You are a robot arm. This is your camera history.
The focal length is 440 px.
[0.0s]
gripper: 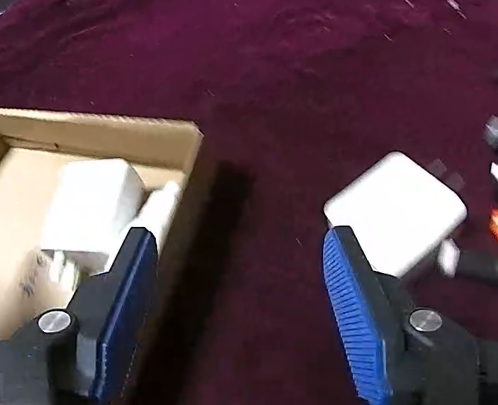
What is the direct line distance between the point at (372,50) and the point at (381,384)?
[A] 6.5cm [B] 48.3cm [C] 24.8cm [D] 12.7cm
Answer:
C
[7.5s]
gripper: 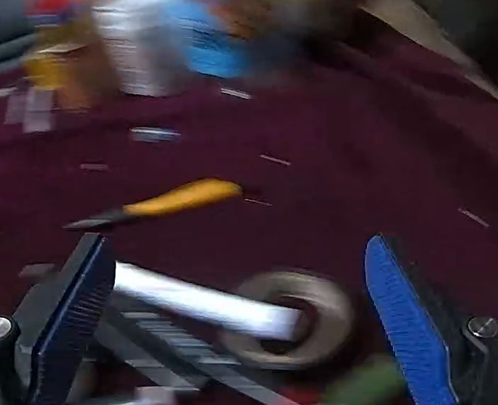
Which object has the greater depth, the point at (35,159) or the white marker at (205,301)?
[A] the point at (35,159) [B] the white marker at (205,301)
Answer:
A
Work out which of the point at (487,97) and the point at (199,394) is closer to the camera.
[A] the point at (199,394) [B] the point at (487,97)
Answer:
A
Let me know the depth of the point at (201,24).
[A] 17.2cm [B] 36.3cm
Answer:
B
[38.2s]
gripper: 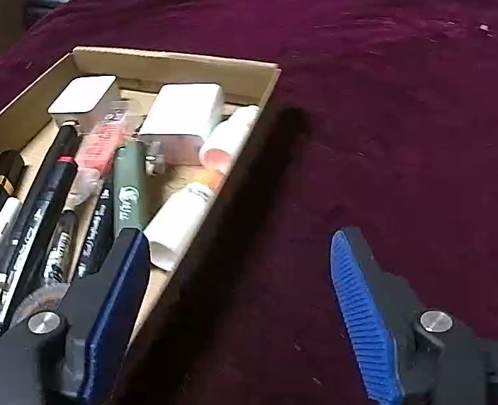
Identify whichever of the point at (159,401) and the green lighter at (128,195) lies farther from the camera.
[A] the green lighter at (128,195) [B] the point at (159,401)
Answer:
A
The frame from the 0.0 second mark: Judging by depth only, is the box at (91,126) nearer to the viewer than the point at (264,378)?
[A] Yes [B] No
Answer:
B
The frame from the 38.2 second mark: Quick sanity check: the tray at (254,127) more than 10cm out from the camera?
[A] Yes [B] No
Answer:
A
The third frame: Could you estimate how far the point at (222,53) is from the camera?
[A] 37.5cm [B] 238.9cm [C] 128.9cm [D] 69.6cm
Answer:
A
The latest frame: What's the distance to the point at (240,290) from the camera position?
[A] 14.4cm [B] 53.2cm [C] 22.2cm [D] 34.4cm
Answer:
C
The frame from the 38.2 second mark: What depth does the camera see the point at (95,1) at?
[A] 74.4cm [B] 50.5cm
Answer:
B
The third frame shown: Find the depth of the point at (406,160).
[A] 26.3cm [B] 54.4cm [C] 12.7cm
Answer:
A
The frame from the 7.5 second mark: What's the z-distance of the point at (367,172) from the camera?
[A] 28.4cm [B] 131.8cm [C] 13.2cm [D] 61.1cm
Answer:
A
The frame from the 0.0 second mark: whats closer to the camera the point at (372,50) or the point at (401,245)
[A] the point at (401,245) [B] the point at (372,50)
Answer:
A
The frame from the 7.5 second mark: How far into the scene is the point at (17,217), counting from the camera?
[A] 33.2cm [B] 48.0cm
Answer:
A
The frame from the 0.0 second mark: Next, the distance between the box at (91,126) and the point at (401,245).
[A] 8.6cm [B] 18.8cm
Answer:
B
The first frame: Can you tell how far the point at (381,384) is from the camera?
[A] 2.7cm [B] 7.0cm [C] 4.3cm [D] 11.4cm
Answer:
B
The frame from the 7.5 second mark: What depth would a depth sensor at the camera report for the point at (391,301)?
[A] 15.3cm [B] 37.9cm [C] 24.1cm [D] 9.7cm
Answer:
D
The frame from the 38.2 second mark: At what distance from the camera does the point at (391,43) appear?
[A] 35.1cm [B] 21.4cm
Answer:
A
